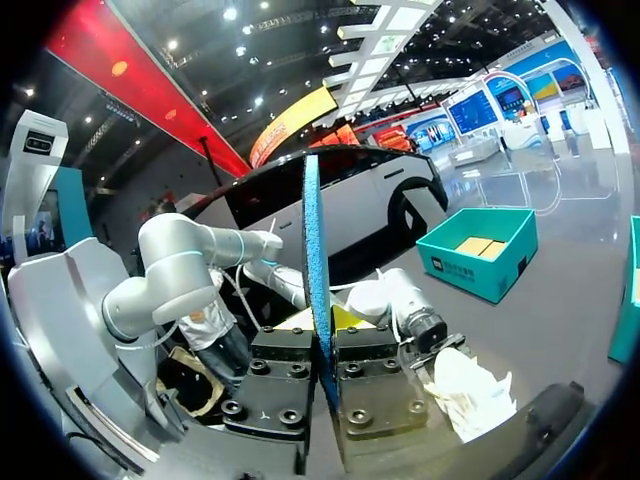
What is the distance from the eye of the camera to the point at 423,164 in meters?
2.829

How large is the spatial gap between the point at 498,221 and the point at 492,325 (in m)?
0.425

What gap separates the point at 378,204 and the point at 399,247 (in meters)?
0.700

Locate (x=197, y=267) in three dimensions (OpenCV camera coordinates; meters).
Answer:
(-0.218, 0.063, 0.314)

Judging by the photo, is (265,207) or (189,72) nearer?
(265,207)

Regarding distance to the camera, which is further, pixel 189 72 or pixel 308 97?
pixel 308 97

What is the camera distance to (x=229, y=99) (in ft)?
17.076

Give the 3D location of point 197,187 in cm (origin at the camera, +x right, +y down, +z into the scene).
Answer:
(-403.0, -136.4, 577.6)

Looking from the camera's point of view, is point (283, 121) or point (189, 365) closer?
point (189, 365)

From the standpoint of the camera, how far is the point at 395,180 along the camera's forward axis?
2.792 meters

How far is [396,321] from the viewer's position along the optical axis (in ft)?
1.511

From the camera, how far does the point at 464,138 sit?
5.688 m

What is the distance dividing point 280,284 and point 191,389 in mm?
1581

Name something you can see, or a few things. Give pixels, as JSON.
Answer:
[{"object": "shoe", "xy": [471, 390]}, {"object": "insole", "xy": [312, 250]}]

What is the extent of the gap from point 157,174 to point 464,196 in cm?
871.6

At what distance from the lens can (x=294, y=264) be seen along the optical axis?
2724mm

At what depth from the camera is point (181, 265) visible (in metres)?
0.291

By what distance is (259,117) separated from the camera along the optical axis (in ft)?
20.774
